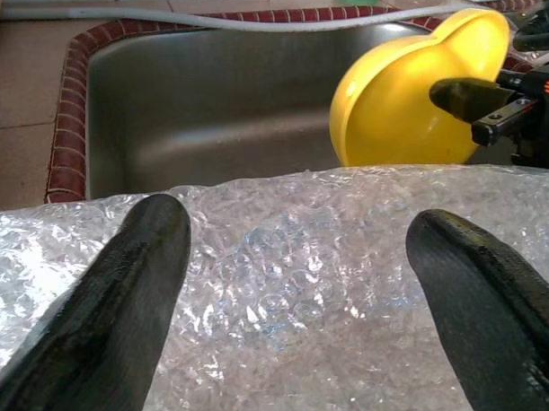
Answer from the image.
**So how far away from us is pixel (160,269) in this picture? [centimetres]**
8.0

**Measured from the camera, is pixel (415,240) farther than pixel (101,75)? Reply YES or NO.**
NO

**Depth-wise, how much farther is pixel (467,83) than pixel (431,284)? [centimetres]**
15.4

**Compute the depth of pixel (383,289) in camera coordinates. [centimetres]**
12.0

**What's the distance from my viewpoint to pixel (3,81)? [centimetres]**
27.1

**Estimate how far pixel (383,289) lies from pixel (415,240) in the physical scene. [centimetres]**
2.6

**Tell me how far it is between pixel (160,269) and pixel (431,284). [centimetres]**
6.7

